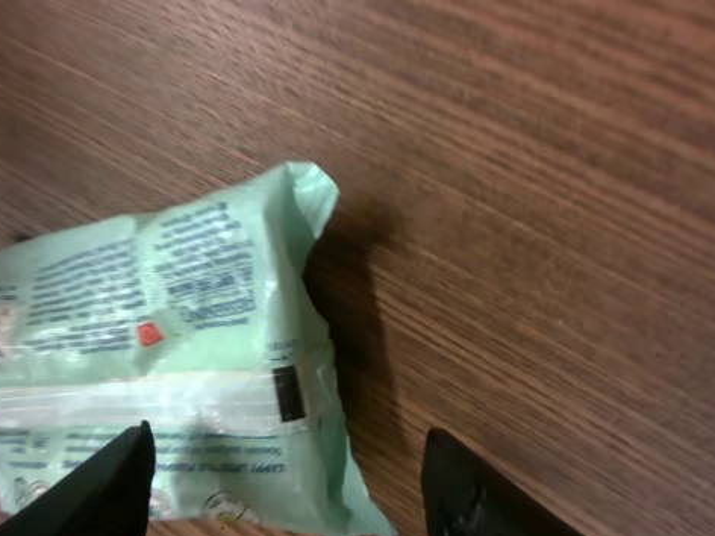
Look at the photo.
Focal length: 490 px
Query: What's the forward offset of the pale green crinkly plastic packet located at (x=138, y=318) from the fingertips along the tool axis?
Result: 0.021 m
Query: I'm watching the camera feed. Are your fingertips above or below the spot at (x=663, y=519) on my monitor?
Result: Above
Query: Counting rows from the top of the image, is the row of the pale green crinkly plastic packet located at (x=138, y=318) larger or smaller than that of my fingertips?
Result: Smaller
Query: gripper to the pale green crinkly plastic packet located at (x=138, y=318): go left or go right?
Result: Left
